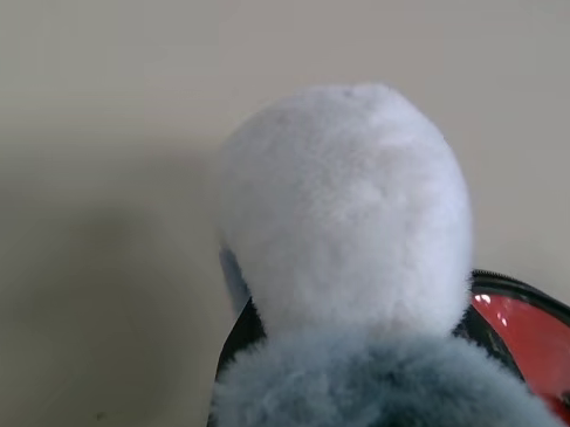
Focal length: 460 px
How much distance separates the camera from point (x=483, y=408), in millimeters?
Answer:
67 mm
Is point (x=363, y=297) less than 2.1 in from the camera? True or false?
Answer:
false
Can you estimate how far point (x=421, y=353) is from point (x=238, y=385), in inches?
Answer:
1.2 in
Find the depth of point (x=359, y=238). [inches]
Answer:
2.9 in
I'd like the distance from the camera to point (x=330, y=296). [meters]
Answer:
0.072 m
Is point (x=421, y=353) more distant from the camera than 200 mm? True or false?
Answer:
false
